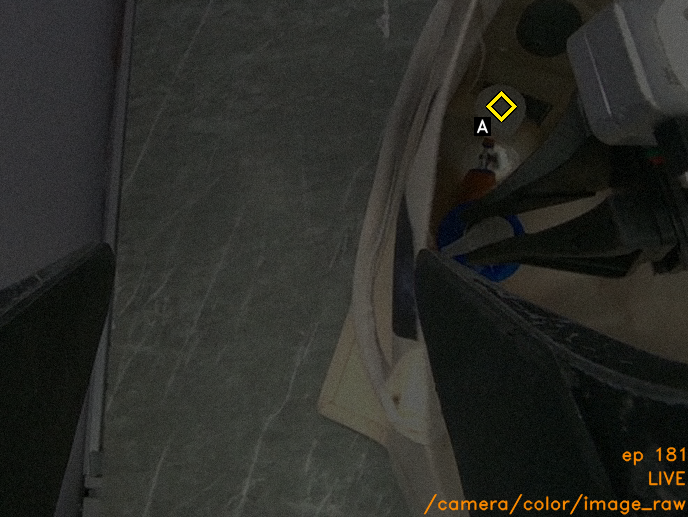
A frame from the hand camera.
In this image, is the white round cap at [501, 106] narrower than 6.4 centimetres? yes
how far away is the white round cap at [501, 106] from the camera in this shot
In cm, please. 33.9
